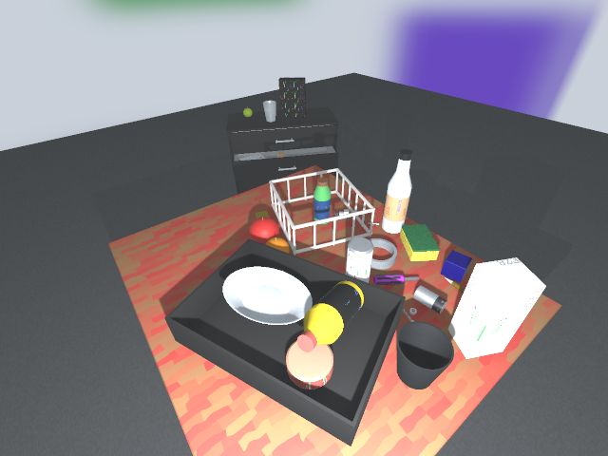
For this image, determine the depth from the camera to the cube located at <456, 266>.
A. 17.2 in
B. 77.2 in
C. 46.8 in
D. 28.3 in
D
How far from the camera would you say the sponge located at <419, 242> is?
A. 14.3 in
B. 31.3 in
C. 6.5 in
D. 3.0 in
B
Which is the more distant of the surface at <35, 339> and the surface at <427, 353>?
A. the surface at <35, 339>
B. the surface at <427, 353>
A
